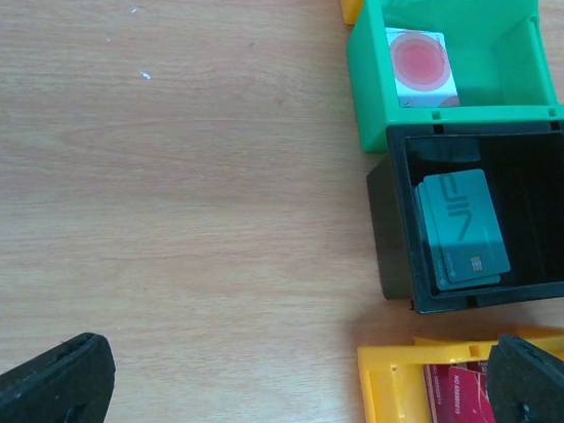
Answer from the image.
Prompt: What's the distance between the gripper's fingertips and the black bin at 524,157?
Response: roughly 303mm

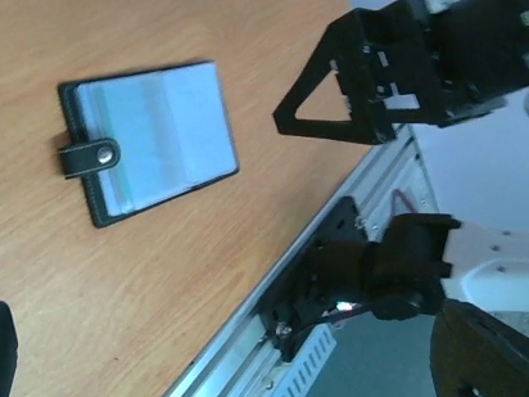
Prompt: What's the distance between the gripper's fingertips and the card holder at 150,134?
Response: roughly 294mm

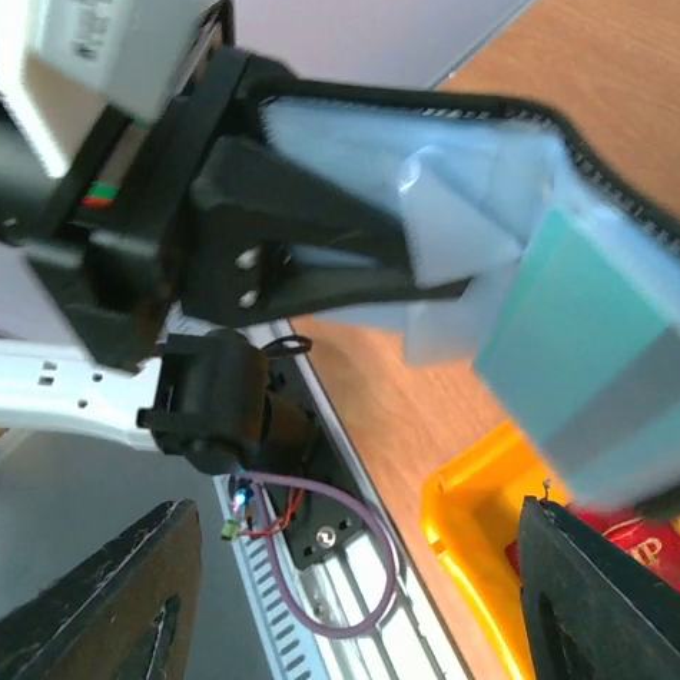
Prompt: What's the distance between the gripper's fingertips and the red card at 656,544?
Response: roughly 279mm

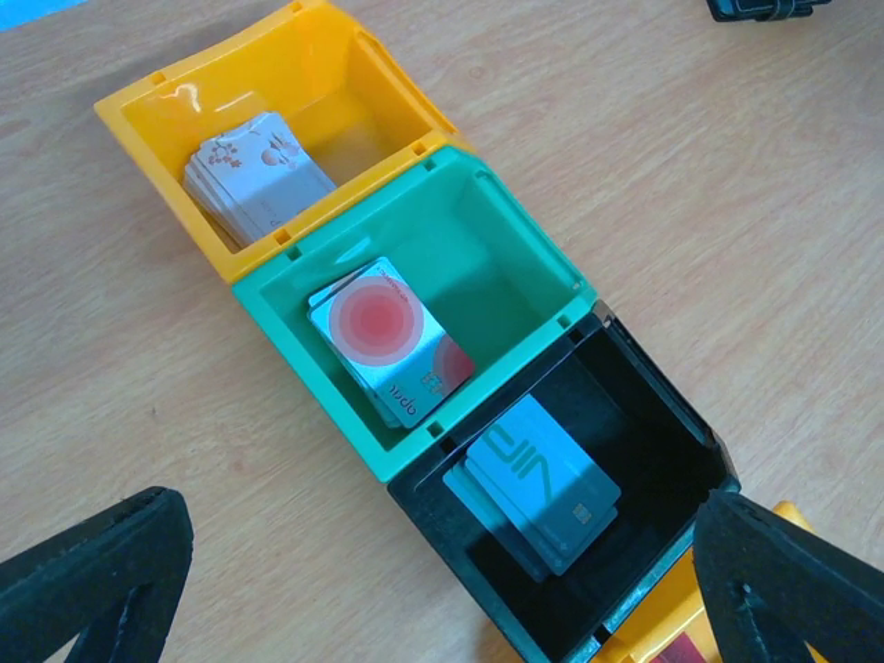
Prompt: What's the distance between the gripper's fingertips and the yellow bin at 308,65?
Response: roughly 332mm

